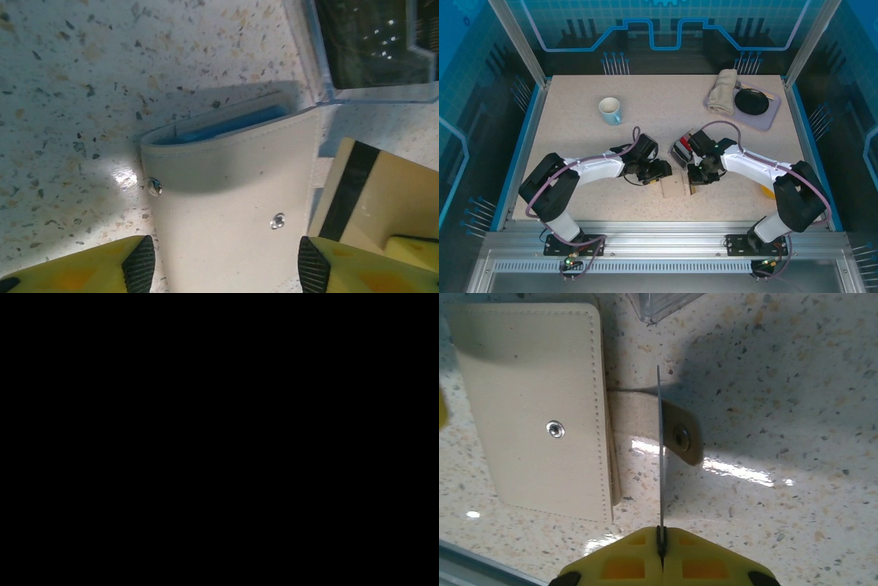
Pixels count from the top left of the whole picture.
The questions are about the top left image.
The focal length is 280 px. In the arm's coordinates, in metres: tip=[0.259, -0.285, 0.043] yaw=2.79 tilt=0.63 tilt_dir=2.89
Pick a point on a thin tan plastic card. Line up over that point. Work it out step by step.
Thin tan plastic card: at (404, 190)
Going straight down, the gripper lands at: (199, 223)
Offset right in the picture ≈ 0.096 m
Offset up in the picture ≈ -0.006 m (as if seen from straight overhead; perspective puts the point's pixel above the landing spot)
Picture right, in the arm's axes = (cos(yaw), sin(yaw)) = (cos(2.79), sin(2.79)) = (-0.939, 0.344)
Picture up, in the arm's axes = (-sin(yaw), cos(yaw)) = (-0.344, -0.939)
Move = offset right × picture right + offset up × picture up = 0.096 × (-0.939, 0.344) + (-0.006) × (-0.344, -0.939) = (-0.088, 0.039) m
New position = tip + move = (0.259, -0.285) + (-0.088, 0.039) = (0.171, -0.246) m
Distance to move = √((-0.088)² + 0.039²) = 0.096 m
Lined up before moving (within 0.02 m)? 0.096 ≥ 0.02, so no
